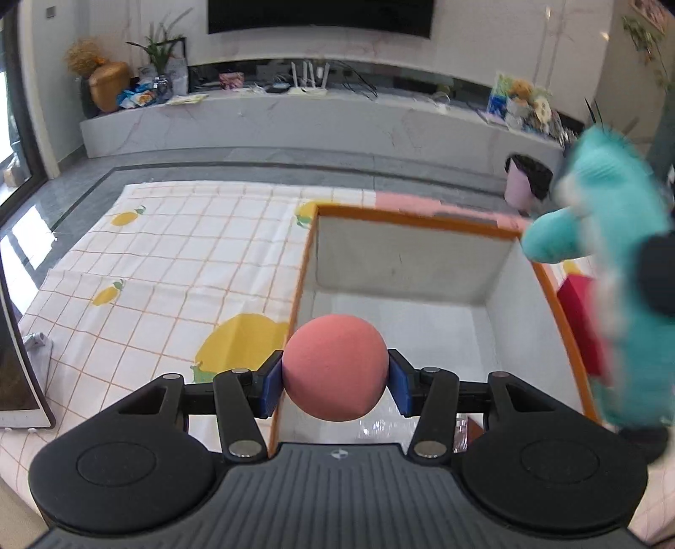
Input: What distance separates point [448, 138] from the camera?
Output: About 143 cm
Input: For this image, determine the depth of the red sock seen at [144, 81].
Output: Not in the image
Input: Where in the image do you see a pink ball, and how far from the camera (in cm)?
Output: [335, 367], 12 cm
